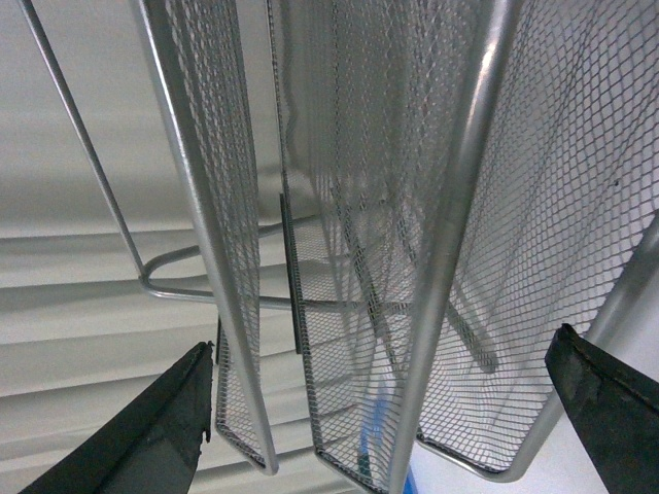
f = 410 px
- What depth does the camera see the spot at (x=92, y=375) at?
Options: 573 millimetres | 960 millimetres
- 573 millimetres
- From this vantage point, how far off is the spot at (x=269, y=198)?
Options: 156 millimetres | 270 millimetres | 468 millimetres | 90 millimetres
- 468 millimetres
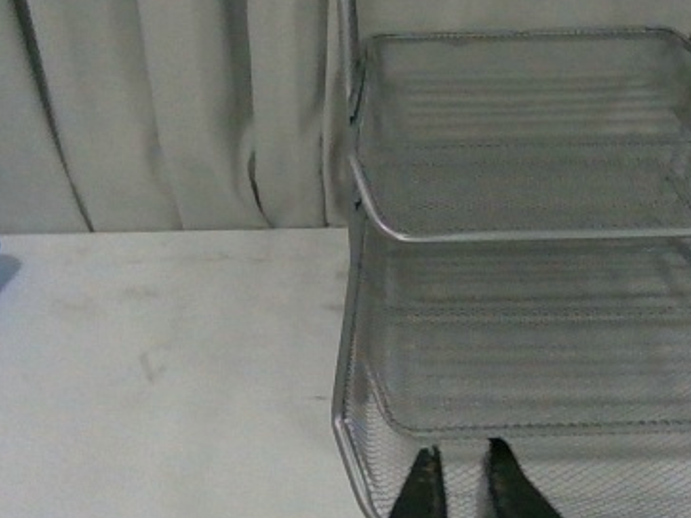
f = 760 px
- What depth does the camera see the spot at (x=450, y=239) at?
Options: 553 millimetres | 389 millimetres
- 389 millimetres
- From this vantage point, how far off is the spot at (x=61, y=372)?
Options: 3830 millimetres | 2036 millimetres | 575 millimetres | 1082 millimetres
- 575 millimetres
